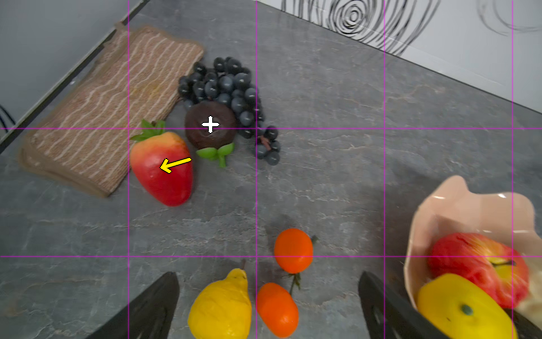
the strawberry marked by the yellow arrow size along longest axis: 8.7 centimetres.
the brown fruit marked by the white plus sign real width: 6.0 centimetres.
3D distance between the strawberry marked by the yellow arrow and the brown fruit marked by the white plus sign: 6.4 centimetres.
